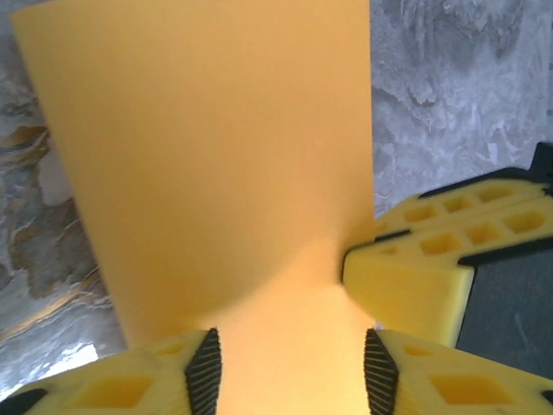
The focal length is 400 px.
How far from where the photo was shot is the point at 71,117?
0.292ft

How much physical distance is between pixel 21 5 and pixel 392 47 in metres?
0.17

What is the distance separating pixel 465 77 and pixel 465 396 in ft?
0.92

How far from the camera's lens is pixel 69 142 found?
9.3 cm

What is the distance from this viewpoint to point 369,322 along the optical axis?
0.459ft

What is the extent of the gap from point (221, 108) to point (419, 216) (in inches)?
3.09

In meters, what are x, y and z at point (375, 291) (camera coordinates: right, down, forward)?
(0.030, 0.025, 0.119)

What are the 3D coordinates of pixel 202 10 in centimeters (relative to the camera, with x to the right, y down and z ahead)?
(-1.6, -4.3, 8.7)

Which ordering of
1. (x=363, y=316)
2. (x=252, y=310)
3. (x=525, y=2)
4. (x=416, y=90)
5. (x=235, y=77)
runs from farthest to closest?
(x=525, y=2) > (x=416, y=90) > (x=363, y=316) > (x=252, y=310) > (x=235, y=77)

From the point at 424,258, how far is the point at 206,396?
6.6 centimetres

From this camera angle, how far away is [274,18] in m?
0.09

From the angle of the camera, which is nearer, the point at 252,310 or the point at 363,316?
the point at 252,310

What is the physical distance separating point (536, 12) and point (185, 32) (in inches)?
18.97

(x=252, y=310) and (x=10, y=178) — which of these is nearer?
(x=10, y=178)

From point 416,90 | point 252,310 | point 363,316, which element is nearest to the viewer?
point 252,310

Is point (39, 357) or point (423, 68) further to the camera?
point (423, 68)

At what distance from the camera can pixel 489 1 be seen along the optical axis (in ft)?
1.03

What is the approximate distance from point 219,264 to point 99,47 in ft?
0.19

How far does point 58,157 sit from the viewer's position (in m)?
0.10

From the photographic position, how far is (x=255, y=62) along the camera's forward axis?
0.312ft

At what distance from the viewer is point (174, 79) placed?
89mm

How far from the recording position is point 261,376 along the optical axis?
12.6cm

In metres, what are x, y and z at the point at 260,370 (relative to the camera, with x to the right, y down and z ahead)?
(-0.005, 0.051, 0.125)
